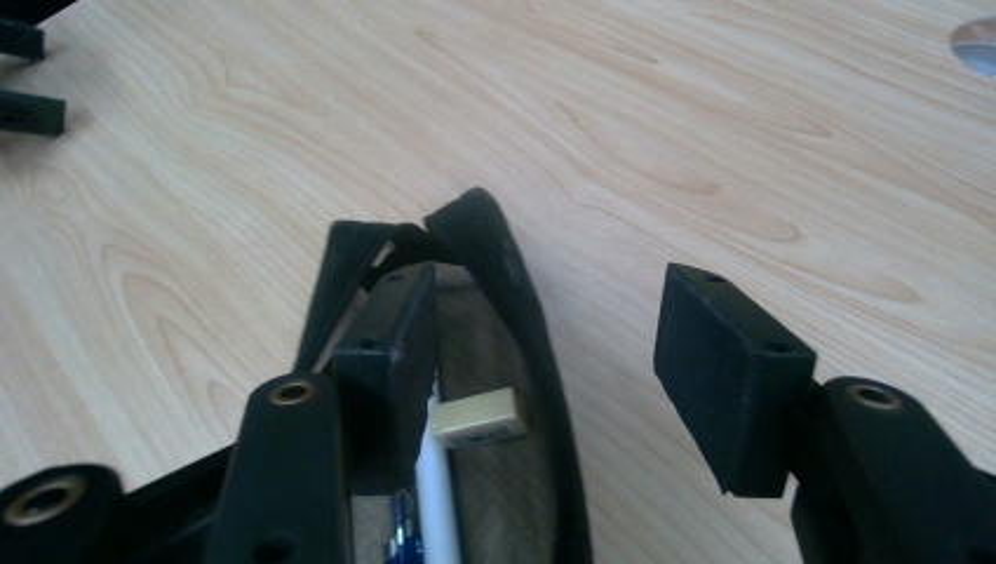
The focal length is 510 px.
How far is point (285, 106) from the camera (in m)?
0.313
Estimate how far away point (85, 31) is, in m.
0.383
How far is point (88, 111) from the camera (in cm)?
33.6
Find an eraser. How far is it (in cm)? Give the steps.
Pixel: (475, 419)
Opposite edges: (433, 430), (518, 410)
Span in the image = √((518 − 433)² + (430 − 410)²) = 87 px
Actual span ≈ 3.3 cm
Depth = focal length × actual span ÷ span in the image = 510 × 3.3 ÷ 87 = 19.3 cm
